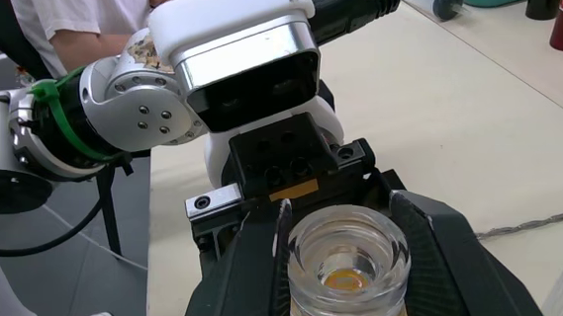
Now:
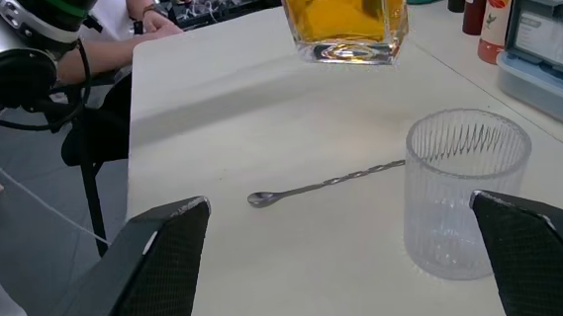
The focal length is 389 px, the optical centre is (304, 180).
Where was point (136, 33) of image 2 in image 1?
hidden
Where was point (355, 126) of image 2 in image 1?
[435, 172]
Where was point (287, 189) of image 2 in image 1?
hidden
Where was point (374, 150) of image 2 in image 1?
[465, 209]
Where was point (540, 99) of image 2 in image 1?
out of view
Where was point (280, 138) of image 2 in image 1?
hidden
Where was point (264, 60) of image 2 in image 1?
hidden
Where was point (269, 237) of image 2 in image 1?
out of view
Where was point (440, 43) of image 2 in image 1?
[525, 60]
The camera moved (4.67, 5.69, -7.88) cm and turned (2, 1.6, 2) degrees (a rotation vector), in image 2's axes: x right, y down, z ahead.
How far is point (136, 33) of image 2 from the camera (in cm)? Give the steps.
In image 1: hidden, so can't triangulate
Estimated depth ≈ 117.7 cm
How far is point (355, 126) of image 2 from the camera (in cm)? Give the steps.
In image 1: (435, 172)
Lens distortion: small
Corrected for the turn = (435, 172) rotated by (-2, -1.6, -2) degrees = (423, 181)
Shift in x = 423 - 355 = 68 px
Pixels from centre = 423 - 304 = 119 px
Depth = (focal length × move right - pixels from centre × move ahead) / shift = (389 × 4.67 - 119 × (-7.88)) / 68 = (1816.63 - (-937.72)) / 68 = 2754.35 / 68 = 40.5 cm
